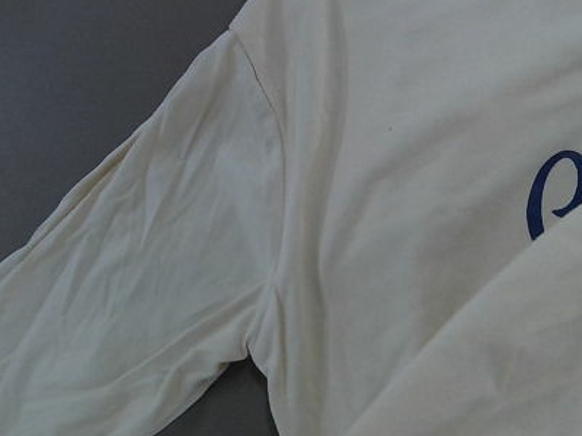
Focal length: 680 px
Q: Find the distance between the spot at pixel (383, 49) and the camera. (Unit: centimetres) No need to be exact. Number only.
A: 32
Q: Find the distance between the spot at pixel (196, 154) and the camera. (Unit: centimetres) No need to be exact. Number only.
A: 34
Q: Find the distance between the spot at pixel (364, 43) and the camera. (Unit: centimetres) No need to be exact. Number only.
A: 32
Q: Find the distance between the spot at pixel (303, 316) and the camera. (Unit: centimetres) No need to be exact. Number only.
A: 30
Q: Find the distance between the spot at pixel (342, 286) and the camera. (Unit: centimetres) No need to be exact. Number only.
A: 30
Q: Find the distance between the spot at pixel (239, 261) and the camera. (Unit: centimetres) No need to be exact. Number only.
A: 32
